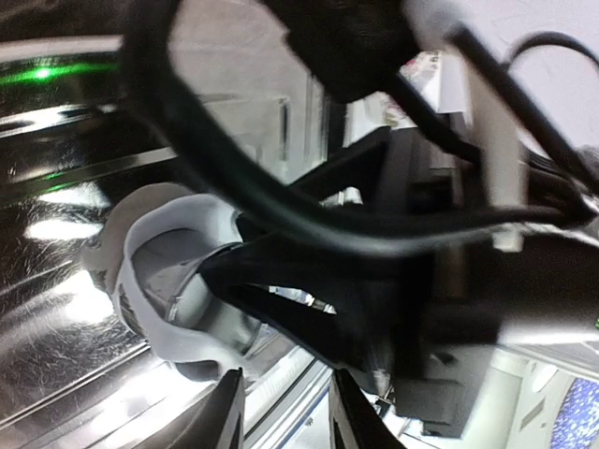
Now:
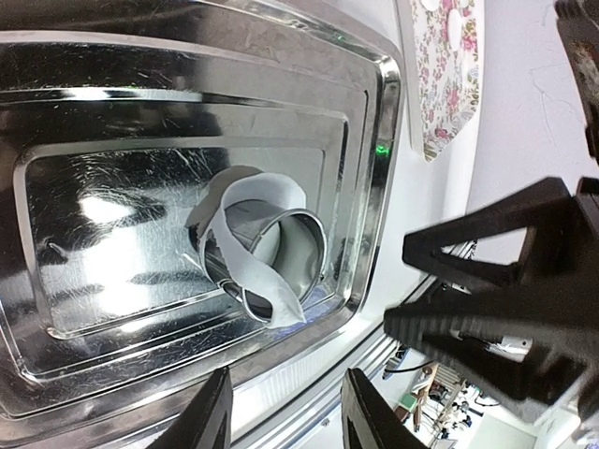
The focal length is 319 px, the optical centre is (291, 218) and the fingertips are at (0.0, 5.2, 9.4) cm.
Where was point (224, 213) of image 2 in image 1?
[130, 265]
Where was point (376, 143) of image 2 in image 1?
[327, 120]
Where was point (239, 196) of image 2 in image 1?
[147, 235]
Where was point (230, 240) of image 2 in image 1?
[143, 304]
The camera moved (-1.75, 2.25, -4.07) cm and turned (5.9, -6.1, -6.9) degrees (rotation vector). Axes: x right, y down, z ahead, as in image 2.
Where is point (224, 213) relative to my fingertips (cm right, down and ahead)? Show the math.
In image 1: (130, 265)
Lens distortion: too large to triangulate
Estimated depth ≈ 15.5 cm
Right of the camera = (x - centre x) × depth / focal length = (224 - 291) × 15.5 / 319 = -3.3 cm
Down from the camera = (y - centre y) × depth / focal length = (213 - 218) × 15.5 / 319 = -0.2 cm
Offset = (right, down, depth) - fingertips = (-3.3, -0.2, 15.5) - (0.0, 5.2, 9.4) = (-3.3, -5.4, 6.1) cm
If I closed now, would that point be between the fingertips? no
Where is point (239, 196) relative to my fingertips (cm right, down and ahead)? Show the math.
In image 1: (147, 235)
Lens distortion: too large to triangulate
Estimated depth ≈ 16.4 cm
Right of the camera = (x - centre x) × depth / focal length = (239 - 291) × 16.4 / 319 = -2.7 cm
Down from the camera = (y - centre y) × depth / focal length = (196 - 218) × 16.4 / 319 = -1.1 cm
Offset = (right, down, depth) - fingertips = (-2.7, -1.1, 16.4) - (0.0, 5.2, 9.4) = (-2.7, -6.3, 7.0) cm
If I closed now, would that point be between the fingertips? no
